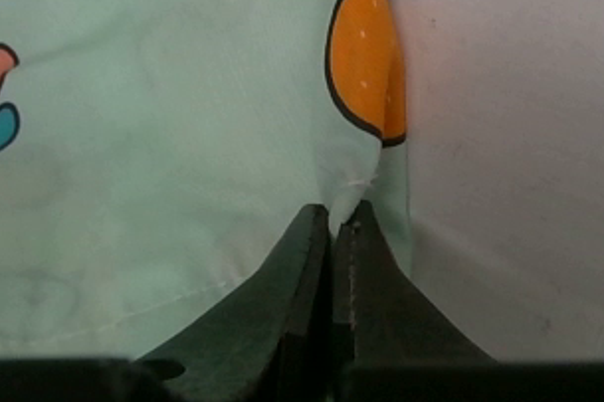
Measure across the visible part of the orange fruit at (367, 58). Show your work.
Actual size ≈ 1.5 cm
Edge pixels: (325, 61), (400, 56)
Apparent size = √((400 - 325)² + (61 - 56)²) = 75 px
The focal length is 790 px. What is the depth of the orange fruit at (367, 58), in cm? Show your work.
Depth = focal length × actual size / apparent size = 790 × 1.5 / 75 = 15.8 cm
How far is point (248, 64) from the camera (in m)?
0.17
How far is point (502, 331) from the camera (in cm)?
14.4
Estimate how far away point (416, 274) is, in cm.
15.3
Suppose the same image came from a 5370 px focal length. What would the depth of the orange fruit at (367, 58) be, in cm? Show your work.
Depth = focal length × actual size / apparent size = 5370 × 1.5 / 75 = 107.4 cm
